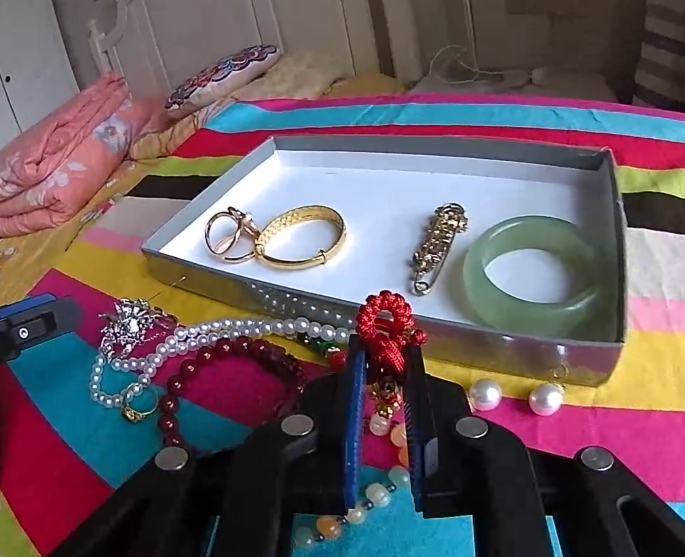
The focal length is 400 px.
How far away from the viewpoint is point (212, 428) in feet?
0.596

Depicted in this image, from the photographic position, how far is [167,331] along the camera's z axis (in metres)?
0.239

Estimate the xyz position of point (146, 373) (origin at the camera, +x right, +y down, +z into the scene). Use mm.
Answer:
(-114, 56, 209)

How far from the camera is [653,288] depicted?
0.172 meters

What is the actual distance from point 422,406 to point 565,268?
0.153 m

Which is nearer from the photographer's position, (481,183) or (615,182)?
(615,182)

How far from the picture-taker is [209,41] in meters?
1.234

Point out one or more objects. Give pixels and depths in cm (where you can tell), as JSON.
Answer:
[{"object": "grey tray", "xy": [511, 349], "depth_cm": 15.1}, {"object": "folded pink quilt", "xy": [52, 171], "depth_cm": 86.6}, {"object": "pastel bead bracelet", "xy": [353, 515]}, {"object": "dark red bead bracelet", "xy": [222, 361]}, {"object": "red knotted cord bracelet", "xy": [384, 325]}, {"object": "gold bangle", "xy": [308, 236]}]

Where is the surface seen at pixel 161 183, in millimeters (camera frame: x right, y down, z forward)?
(-218, -109, 437)

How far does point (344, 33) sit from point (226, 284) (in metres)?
1.095

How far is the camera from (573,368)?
144 mm

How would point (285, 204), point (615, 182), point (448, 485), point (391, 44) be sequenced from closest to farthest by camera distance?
point (448, 485), point (615, 182), point (285, 204), point (391, 44)

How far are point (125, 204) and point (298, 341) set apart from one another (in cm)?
33.5

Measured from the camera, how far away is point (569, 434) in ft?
0.447

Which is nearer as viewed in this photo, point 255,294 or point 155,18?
point 255,294

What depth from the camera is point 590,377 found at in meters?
0.143

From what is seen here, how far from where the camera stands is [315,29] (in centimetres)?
106.6

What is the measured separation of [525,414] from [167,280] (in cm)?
24.2
